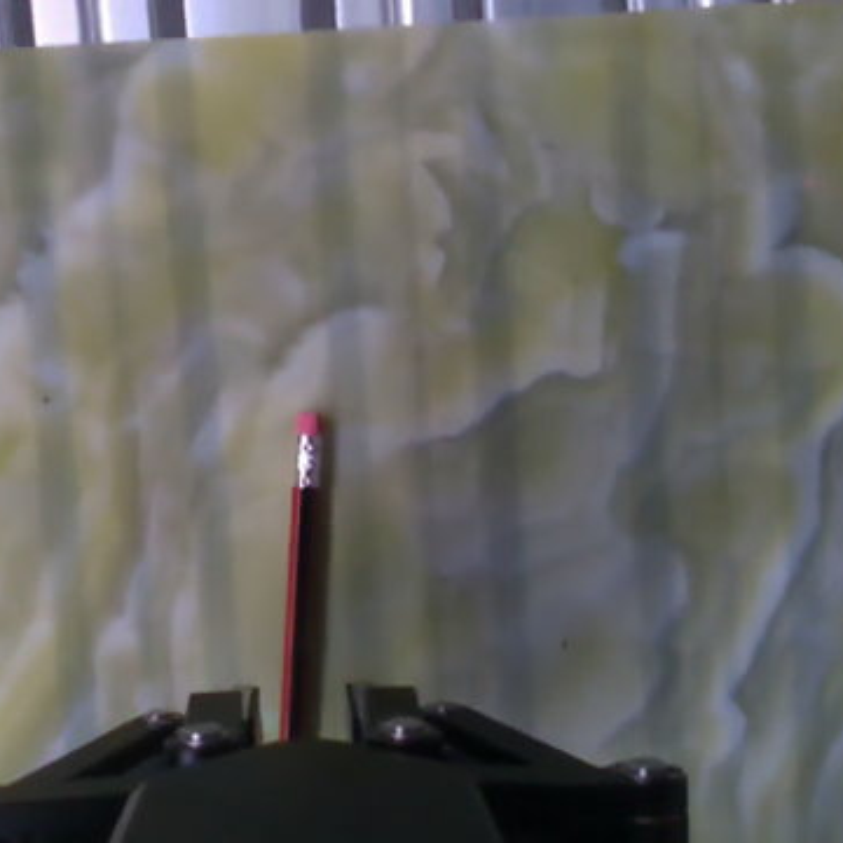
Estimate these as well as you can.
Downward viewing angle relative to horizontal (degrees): 83
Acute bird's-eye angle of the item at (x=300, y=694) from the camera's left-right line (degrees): 90
